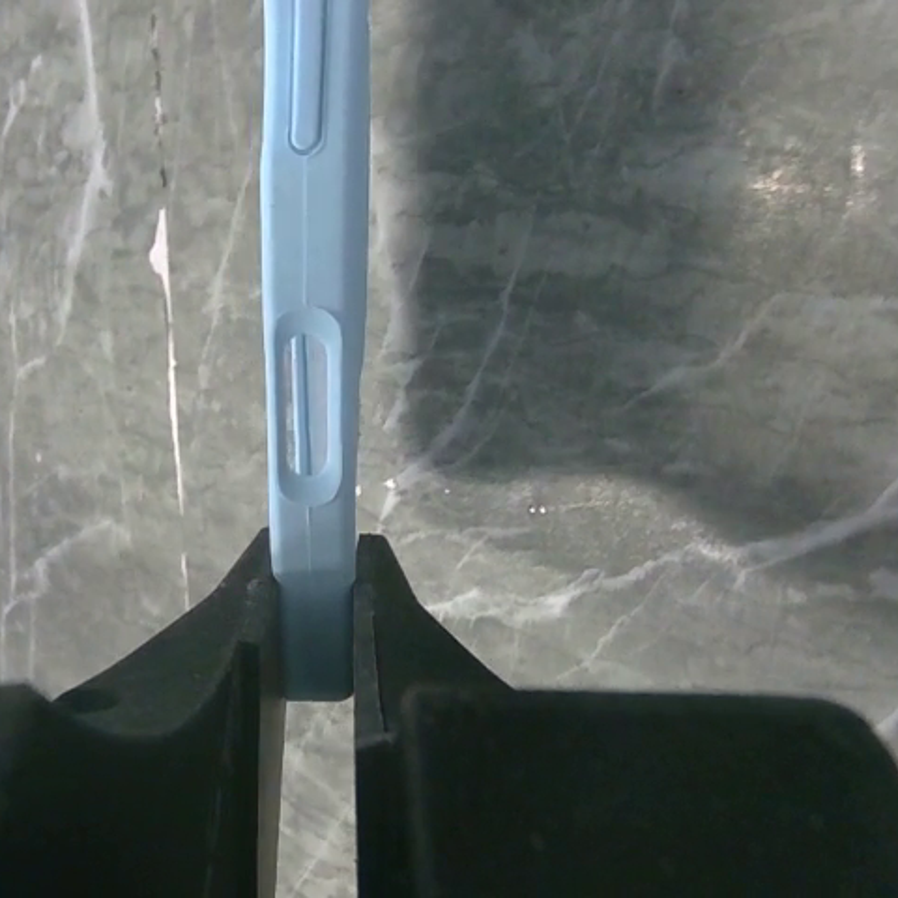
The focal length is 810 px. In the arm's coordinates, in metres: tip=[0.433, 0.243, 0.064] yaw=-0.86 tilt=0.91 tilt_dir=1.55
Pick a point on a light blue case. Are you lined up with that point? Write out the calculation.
Light blue case: pixel (322, 64)
Going straight down, the gripper lands at: (485, 479)
Gap right in the image ~ 0.027 m (as if seen from straight overhead; perspective puts the point's pixel left of the landing spot)
Gap up in the image ~ 0.076 m
Image right, in the arm's axes = (cos(yaw), sin(yaw)) = (cos(-0.86), sin(-0.86)) = (0.652, -0.758)
Image up, in the arm's axes = (-sin(yaw), cos(yaw)) = (0.758, 0.652)
Move = gap right * image right + gap up * image up = 0.027 * (0.652, -0.758) + 0.076 * (0.758, 0.652) = (0.075, 0.029) m
Goal = tip + move = (0.433, 0.243) + (0.075, 0.029) = (0.508, 0.272) m
Length of the move = sqrt(0.075**2 + 0.029**2) = 0.080 m
Lined up (within 0.02 m)? 0.080 >= 0.02, so no
